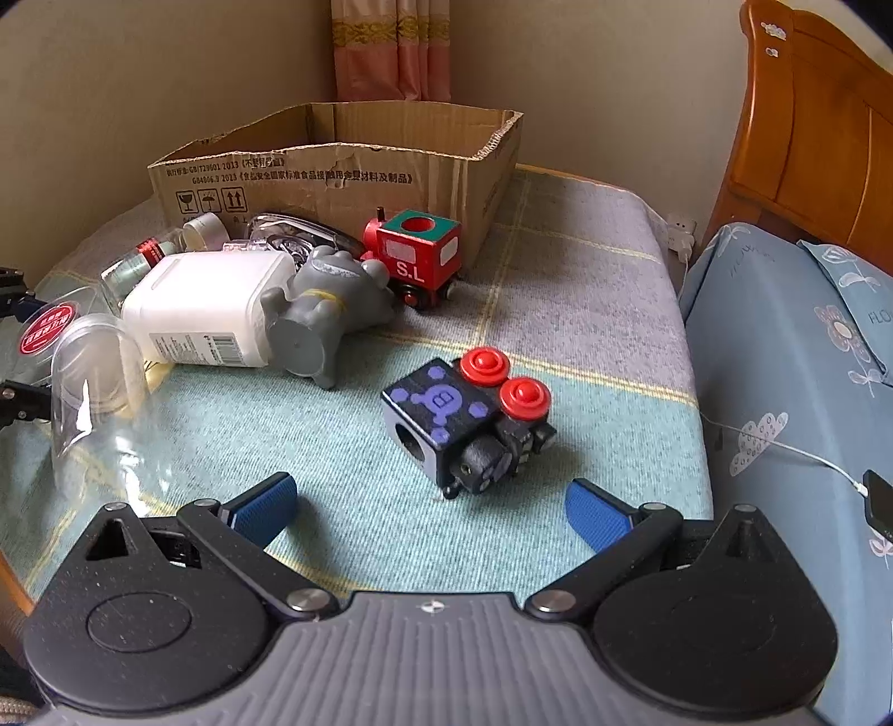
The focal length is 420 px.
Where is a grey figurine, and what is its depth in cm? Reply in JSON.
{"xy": [336, 301], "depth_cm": 18.1}
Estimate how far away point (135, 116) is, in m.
0.357
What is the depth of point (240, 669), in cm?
3.9
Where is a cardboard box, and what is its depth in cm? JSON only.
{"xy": [327, 162], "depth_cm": 21.0}
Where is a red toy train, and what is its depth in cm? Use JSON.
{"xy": [417, 246], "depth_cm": 19.5}
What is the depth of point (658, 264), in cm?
28.4
